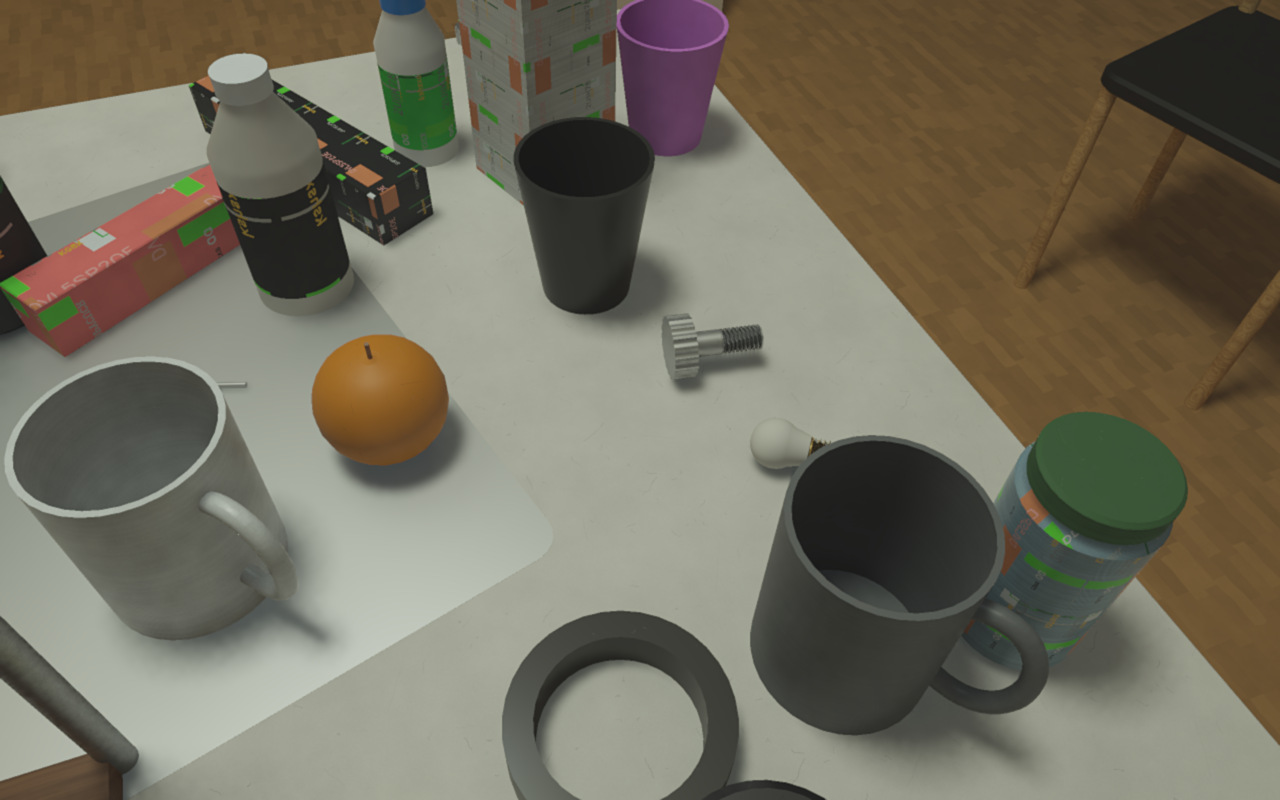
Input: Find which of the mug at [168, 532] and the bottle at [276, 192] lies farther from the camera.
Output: The bottle
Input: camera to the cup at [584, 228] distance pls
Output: Approximately 21.1 in
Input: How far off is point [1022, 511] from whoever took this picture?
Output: Approximately 15.2 in
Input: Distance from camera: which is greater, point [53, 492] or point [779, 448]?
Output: Point [779, 448]
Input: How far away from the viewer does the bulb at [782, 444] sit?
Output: Approximately 19.9 in
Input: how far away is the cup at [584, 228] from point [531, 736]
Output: Approximately 11.0 in
